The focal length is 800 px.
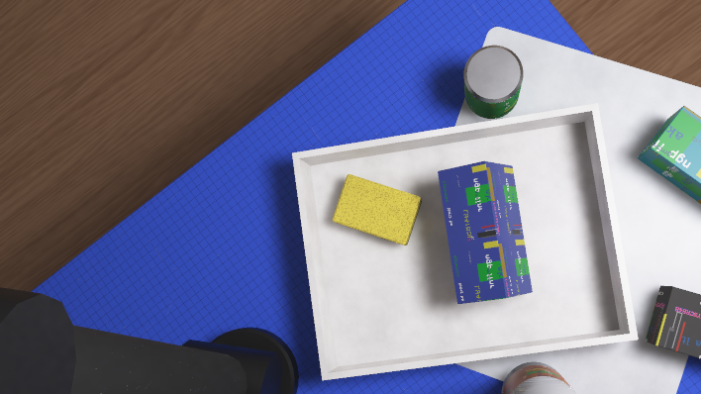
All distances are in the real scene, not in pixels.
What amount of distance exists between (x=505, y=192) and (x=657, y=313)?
250mm

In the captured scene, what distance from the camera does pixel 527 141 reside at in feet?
3.575

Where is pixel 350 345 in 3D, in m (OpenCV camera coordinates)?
(0.001, 0.205, 1.100)

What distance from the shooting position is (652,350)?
3.412 feet

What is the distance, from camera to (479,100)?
100.3 cm

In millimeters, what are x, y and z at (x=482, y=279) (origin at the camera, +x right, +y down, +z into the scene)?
(163, 102, 980)

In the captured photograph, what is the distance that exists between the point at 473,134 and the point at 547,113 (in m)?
0.100

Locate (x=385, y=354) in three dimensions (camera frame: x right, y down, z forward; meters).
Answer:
(0.048, 0.216, 1.091)

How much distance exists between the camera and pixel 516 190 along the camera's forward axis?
1.059 meters

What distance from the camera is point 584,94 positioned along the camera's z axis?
1.087m

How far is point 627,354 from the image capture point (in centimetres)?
104.5

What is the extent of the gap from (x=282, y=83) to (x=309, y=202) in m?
0.789

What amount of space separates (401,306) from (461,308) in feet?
0.271

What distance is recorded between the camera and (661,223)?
1054mm

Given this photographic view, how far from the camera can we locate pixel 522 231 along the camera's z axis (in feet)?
3.448

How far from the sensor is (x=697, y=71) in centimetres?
168.3
